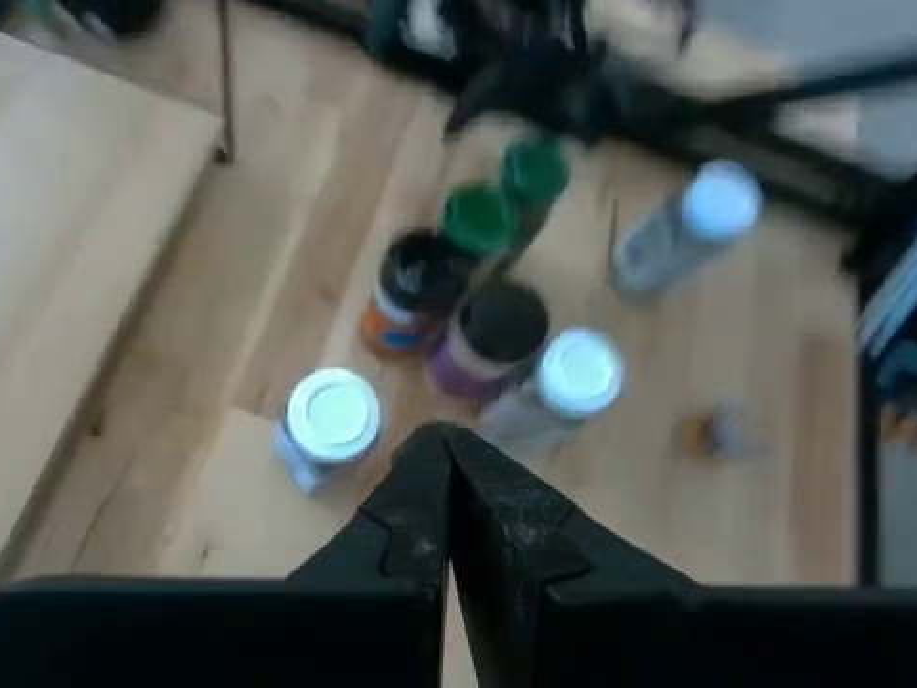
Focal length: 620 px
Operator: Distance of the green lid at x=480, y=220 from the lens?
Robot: 35.2 cm from the camera.
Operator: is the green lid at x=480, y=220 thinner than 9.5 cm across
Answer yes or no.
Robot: yes
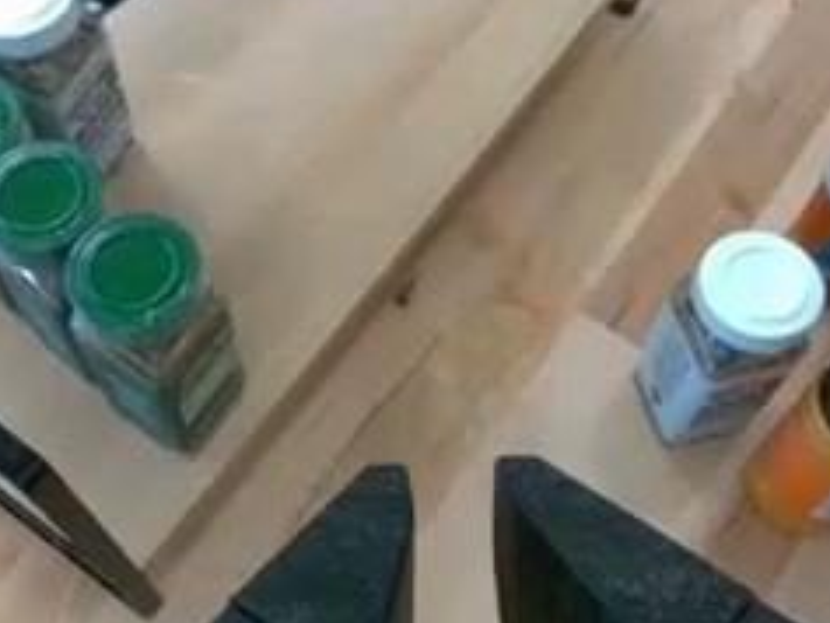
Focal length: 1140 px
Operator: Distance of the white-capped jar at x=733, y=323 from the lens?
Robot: 40.5 cm from the camera.
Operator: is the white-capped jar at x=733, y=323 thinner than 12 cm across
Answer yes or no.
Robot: yes
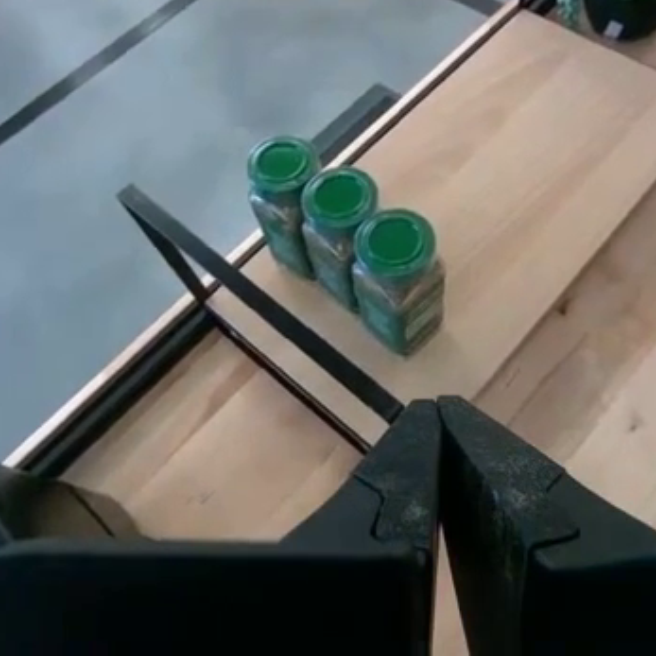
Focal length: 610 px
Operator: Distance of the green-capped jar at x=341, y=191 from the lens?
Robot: 35.1 cm from the camera.
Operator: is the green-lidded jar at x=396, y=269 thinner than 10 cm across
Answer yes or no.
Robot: yes
